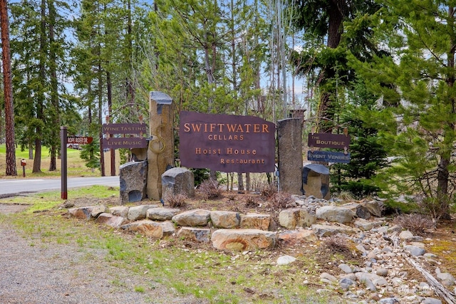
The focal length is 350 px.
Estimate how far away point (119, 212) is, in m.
6.754
